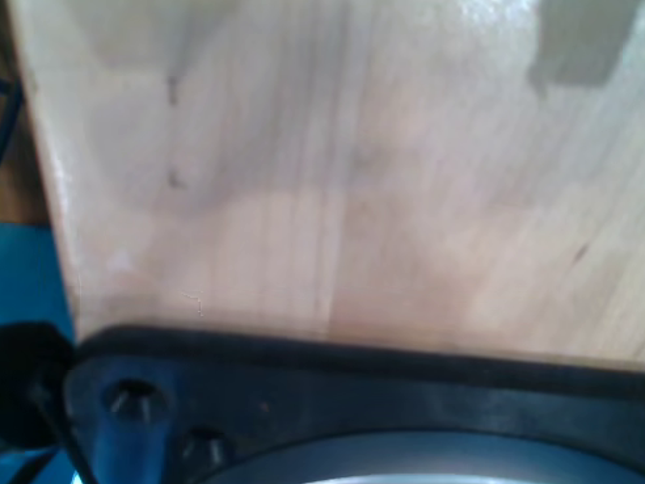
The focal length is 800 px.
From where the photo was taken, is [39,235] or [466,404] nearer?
[466,404]

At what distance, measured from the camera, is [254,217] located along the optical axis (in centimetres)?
11.5

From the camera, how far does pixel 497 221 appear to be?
114 millimetres

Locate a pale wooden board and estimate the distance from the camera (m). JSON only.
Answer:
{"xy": [366, 147], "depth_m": 0.106}

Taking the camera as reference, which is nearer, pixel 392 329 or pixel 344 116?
pixel 344 116

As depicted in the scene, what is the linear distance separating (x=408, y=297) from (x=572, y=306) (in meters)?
0.025

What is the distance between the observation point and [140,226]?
116 mm

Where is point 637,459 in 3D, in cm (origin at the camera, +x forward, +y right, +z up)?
(14.3, 5.5, -3.8)

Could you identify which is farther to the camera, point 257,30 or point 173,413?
point 173,413

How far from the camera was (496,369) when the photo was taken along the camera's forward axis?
13.4 cm

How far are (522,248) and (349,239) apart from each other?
0.025 m

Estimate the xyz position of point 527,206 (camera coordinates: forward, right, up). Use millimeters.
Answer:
(112, 28, 5)

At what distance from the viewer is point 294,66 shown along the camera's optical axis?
9.8 centimetres

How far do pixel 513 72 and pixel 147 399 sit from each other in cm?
8.2

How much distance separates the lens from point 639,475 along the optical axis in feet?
0.465

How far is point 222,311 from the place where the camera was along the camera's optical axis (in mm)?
129

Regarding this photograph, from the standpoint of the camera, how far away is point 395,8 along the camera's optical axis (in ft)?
0.305

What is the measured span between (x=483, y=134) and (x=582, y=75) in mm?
13
